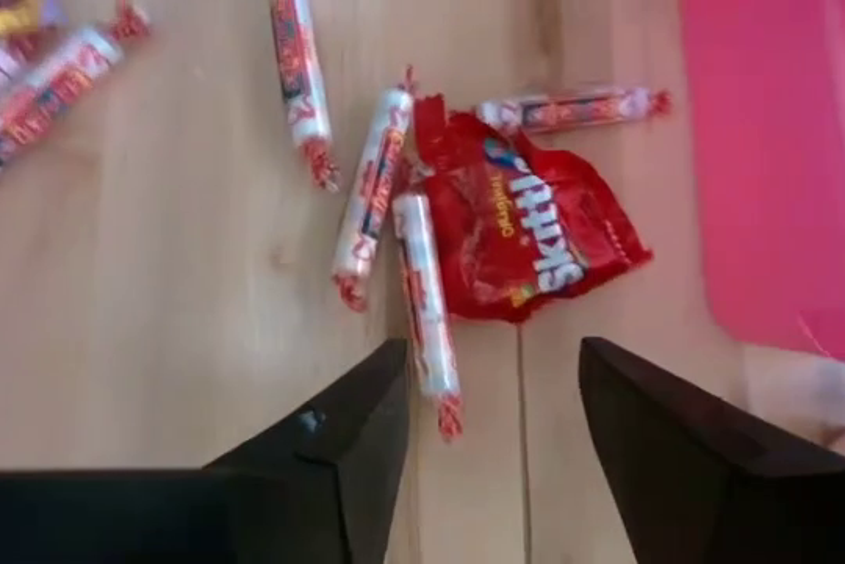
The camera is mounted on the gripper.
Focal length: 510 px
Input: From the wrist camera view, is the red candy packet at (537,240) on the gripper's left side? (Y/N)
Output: N
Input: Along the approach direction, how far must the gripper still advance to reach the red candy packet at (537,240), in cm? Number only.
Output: 6
